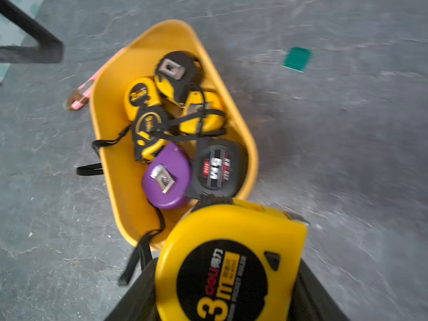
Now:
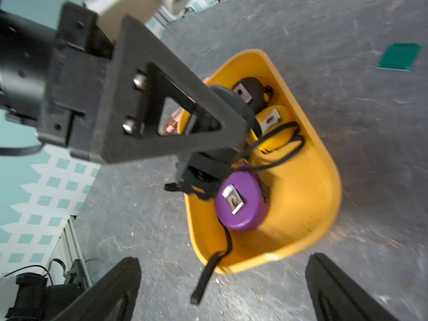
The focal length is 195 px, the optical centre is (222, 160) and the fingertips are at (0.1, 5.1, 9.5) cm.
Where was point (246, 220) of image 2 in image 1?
[177, 198]
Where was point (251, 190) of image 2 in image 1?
[181, 168]
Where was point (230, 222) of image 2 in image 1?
[161, 201]
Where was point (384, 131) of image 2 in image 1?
[285, 121]
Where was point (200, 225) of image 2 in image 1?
[126, 206]
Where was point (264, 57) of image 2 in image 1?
[191, 33]
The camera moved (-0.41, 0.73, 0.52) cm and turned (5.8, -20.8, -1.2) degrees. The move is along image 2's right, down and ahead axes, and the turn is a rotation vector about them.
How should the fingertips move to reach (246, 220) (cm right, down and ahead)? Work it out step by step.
In image 1: (177, 198)
Lens distortion: small
With the camera's turn undone = (177, 198) rotated by (-5.8, 20.8, 1.2) degrees = (248, 218)
Parallax in x = 248 - 246 = 2 px, too small to triangulate
Estimated depth: about 22.6 cm
Right of the camera: about 2.8 cm
Down from the camera: about 6.5 cm
From the fingertips = (right, down, depth) - fingertips = (2.8, 6.5, 22.6) - (0.1, 5.1, 9.5) = (2.7, 1.4, 13.1) cm
Is that point where the fingertips would close? no
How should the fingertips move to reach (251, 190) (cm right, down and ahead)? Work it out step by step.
In image 1: (181, 168)
Lens distortion: small
With the camera's turn undone = (181, 168) rotated by (-5.8, 20.8, 1.2) degrees = (252, 188)
Parallax in y = 188 - 190 = -2 px, too small to triangulate
Estimated depth: about 23.7 cm
Right of the camera: about 3.4 cm
Down from the camera: about 3.3 cm
From the fingertips = (right, down, depth) - fingertips = (3.4, 3.3, 23.7) - (0.1, 5.1, 9.5) = (3.3, -1.8, 14.2) cm
Is that point where the fingertips would close? no
